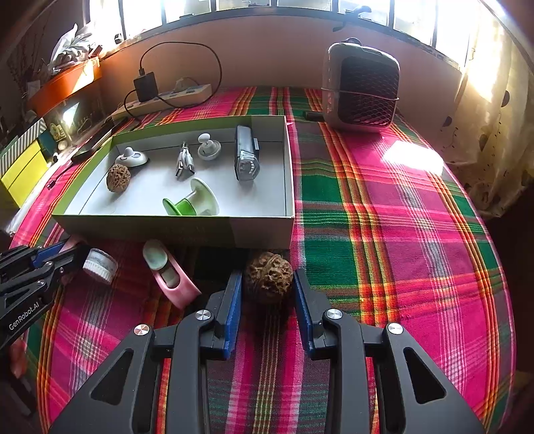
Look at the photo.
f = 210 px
> To reach the plaid cloth at pixel (395, 243), does the brown pitted ball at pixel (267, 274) need to go left or right, judging by the image?
right
> Toward the shallow box at pixel (253, 217): must the plaid cloth at pixel (395, 243) shift left or right in the frame?
left
> Is the brown pitted ball narrower than a width of 5.5 centimetres?
yes
